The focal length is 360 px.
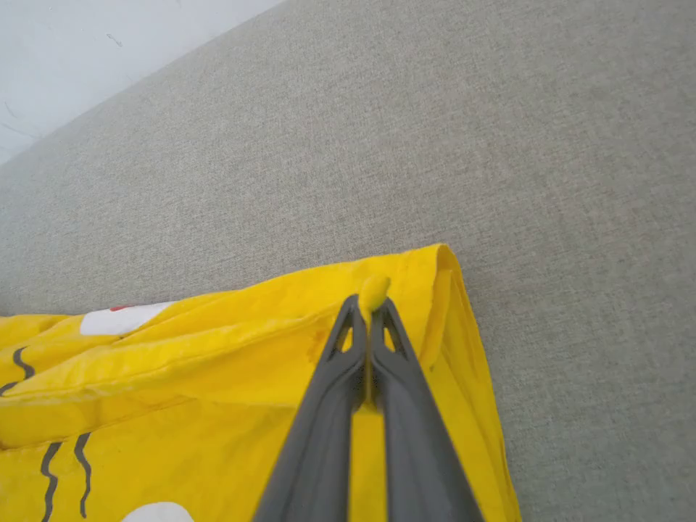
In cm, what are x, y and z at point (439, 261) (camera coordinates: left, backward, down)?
(-3.8, -14.7, 0.0)

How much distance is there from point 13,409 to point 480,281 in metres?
0.29

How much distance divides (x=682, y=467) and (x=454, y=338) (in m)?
0.10

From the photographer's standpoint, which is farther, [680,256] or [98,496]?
[98,496]

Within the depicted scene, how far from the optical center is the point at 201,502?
180 millimetres

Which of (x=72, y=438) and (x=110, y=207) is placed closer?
(x=72, y=438)

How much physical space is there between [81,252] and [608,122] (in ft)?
1.17

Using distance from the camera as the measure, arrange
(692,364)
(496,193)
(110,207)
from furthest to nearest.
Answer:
(110,207) > (496,193) > (692,364)

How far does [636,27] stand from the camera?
0.18m

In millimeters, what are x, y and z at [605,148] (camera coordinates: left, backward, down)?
(-123, -162, -54)

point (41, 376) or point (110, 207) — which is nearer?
point (41, 376)

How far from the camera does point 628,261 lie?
0.14 metres

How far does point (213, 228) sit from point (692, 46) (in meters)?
0.29

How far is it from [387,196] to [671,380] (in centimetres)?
14.9

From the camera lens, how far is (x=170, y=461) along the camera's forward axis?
0.630 ft

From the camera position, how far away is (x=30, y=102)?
0.55 metres

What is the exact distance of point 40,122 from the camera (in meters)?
0.58

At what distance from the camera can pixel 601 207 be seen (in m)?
0.15

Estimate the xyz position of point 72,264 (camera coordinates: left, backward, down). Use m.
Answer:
(0.210, -0.279, 0.003)

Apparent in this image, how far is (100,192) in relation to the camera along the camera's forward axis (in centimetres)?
30.2

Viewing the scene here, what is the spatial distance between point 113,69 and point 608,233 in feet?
2.05

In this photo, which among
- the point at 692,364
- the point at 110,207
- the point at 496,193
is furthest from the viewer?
the point at 110,207

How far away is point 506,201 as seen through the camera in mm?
170
